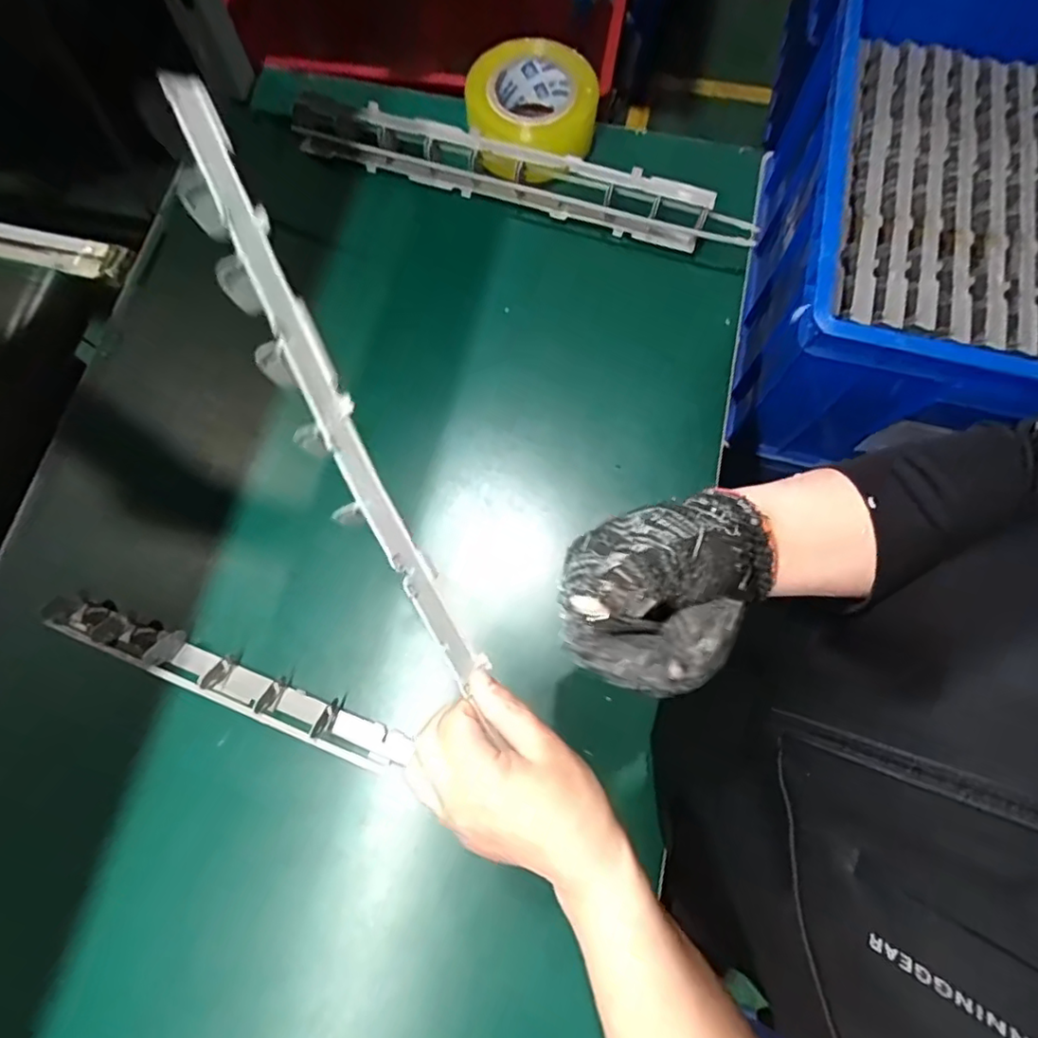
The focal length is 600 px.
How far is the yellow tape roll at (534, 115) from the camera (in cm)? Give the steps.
Opposite edges: (516, 38), (517, 181)
Actual span ≈ 14.3 cm
Span in pixels = √((517 - 516)² + (181 - 38)²) = 143 px
Distance = focal length × actual span / span in pixels = 600 × 14.3 / 143 = 60.0 cm
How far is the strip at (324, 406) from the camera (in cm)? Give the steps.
Opposite edges: (163, 72), (458, 678)
Actual span ≈ 36.6 cm
Span in pixels = √((458 - 163)² + (678 - 72)²) = 674 px
Distance = focal length × actual span / span in pixels = 600 × 36.6 / 674 = 32.6 cm
